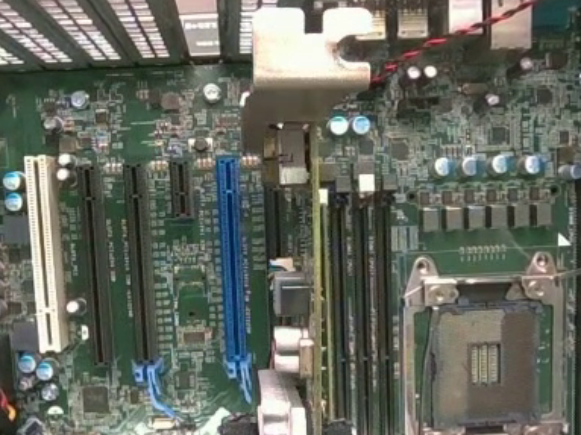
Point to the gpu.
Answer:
[282,422]

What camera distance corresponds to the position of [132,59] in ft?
0.837

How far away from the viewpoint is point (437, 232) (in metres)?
0.279

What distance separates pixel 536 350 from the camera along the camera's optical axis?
0.283m

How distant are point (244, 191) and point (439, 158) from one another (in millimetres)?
89

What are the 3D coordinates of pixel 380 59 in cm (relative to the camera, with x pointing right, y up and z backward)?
(3.9, 7.0, -27.5)

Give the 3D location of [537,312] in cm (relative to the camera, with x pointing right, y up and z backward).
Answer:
(11.5, -4.5, -28.3)

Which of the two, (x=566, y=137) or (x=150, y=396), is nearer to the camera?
(x=150, y=396)

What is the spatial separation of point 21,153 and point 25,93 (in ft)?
0.088

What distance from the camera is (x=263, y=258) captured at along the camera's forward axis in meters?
0.270

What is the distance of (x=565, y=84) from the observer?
0.284 m

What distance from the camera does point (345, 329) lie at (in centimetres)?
27.4

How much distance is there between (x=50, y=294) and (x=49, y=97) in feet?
0.287

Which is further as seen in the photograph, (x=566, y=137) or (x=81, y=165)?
(x=566, y=137)

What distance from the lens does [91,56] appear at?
245mm

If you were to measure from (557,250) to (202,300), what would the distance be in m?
0.166

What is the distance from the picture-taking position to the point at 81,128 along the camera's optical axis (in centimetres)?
26.3

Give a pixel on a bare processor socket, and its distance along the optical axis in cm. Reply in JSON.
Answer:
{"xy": [480, 361], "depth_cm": 28.1}
